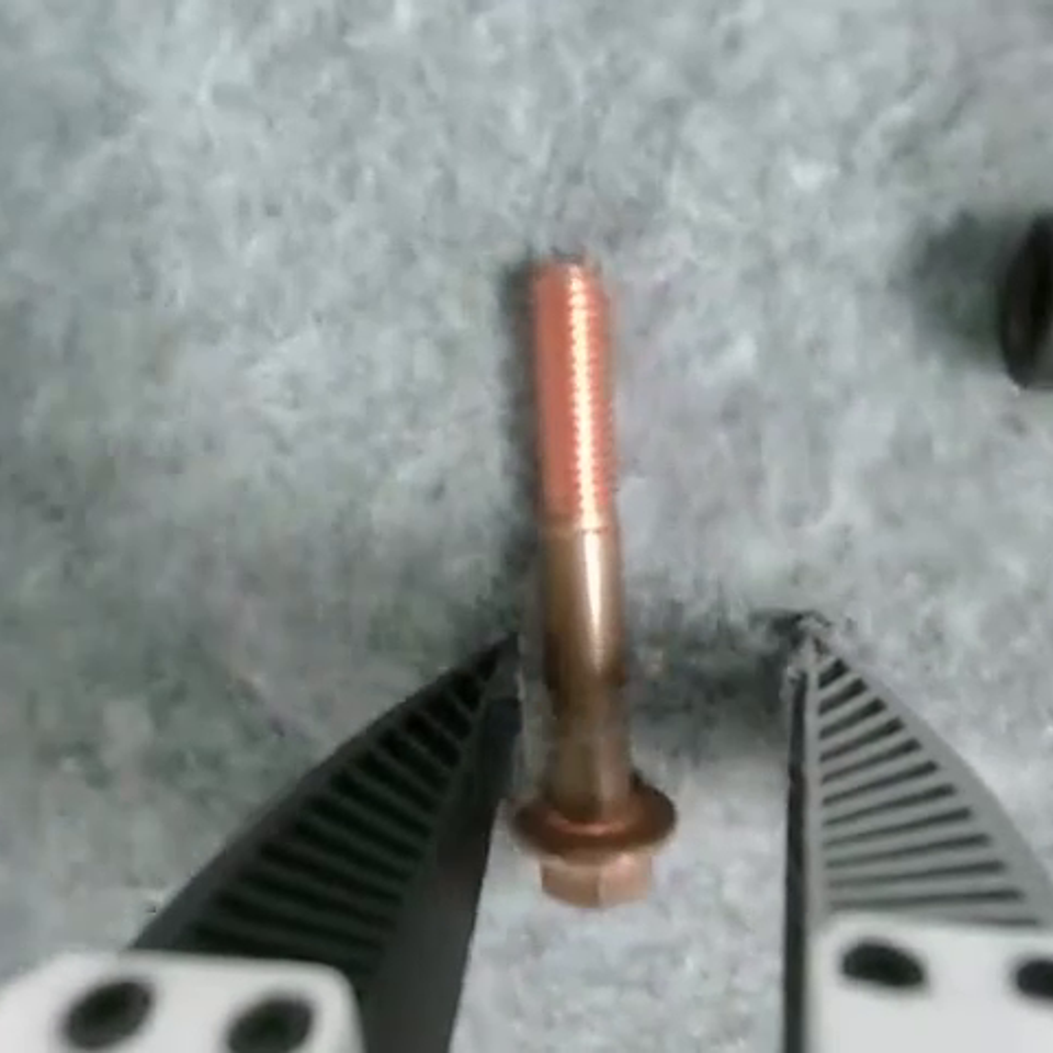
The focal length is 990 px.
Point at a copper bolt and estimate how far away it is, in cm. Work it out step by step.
Location: (593, 823)
Edge pixels: (592, 905), (608, 335)
Size in the image = √((608 - 592)² + (905 - 335)²) = 570 px
Physical size ≈ 6.8 cm
Depth = focal length · physical size / size in the image = 990 · 6.8 / 570 = 11.8 cm
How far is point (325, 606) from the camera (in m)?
0.133
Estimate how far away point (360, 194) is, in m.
0.119
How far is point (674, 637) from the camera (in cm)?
12.5
